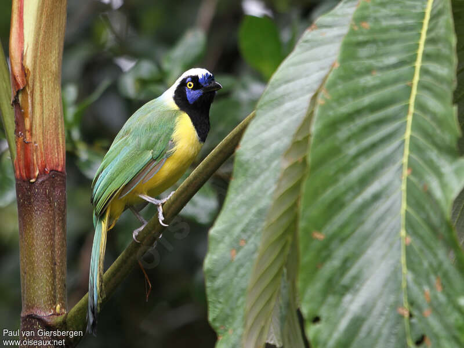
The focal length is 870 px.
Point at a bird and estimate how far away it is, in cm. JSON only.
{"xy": [147, 163], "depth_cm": 78.3}
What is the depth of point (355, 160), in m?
0.45
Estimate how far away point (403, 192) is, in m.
0.44
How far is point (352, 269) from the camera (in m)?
0.44
